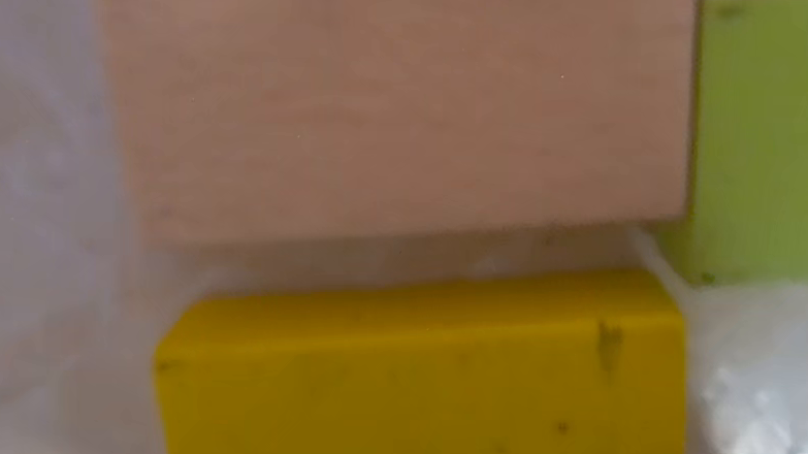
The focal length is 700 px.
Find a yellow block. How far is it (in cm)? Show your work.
Position in the image: (421, 420)
Opposite edges: (165, 440), (685, 405)
Apparent span = sqrt((685 - 165)^2 + (440 - 405)^2) = 521 px
Actual span: about 6.1 cm
Depth = focal length * actual span / apparent span = 700 * 6.1 / 521 = 8.2 cm
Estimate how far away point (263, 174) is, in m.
0.073
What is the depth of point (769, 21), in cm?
7.0
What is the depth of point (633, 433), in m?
0.082
